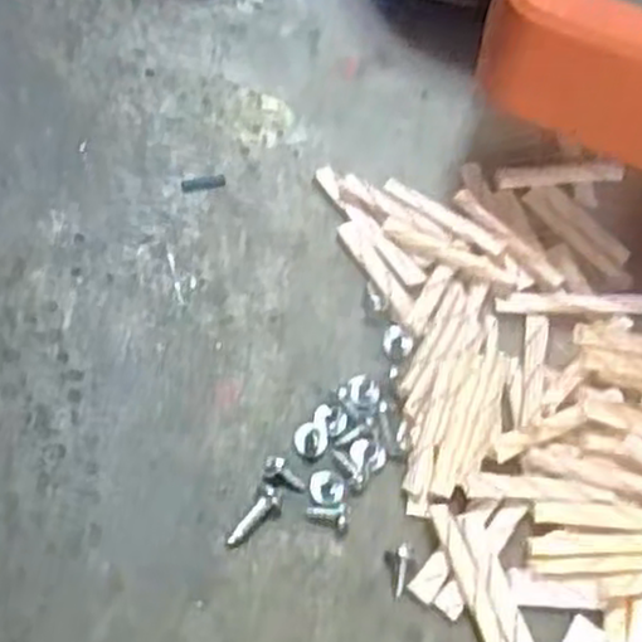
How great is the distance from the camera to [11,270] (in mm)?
201

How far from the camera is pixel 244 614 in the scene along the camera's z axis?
182mm

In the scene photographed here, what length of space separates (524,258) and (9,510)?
12.4cm

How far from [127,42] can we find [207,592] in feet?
0.44

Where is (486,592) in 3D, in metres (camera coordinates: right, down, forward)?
(0.030, 0.051, 0.188)

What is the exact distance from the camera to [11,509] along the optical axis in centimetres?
18.1

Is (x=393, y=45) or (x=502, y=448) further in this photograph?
(x=393, y=45)

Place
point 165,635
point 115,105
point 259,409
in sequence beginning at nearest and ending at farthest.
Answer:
point 165,635 < point 259,409 < point 115,105

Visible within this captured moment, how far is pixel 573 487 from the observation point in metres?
0.20

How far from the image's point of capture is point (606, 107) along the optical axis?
0.629 ft

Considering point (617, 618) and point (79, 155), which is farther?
point (79, 155)

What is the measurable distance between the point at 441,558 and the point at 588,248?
3.15 inches

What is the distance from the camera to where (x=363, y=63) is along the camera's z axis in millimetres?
237

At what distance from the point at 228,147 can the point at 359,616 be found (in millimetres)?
108

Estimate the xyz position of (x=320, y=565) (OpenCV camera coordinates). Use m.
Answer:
(-0.001, 0.048, 0.189)

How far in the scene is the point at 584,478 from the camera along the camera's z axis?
19.9 centimetres

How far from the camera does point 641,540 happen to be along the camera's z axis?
7.68 inches

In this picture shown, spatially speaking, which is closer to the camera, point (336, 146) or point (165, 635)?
point (165, 635)

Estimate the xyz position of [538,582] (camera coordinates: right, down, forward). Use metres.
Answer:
(0.041, 0.050, 0.191)

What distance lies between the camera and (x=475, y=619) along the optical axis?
18.7cm

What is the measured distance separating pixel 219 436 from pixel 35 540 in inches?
1.66

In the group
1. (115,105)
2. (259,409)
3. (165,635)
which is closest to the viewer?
(165,635)

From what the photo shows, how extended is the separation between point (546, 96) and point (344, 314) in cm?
6.2
